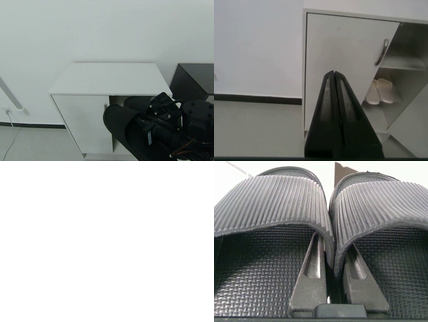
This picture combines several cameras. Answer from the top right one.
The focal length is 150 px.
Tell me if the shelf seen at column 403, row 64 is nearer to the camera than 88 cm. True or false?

True

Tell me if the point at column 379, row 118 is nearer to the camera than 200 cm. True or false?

True

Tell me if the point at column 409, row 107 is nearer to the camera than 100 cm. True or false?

True

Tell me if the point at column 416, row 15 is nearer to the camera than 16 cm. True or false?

False

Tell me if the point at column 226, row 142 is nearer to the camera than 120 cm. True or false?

True

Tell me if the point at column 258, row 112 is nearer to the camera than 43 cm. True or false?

False

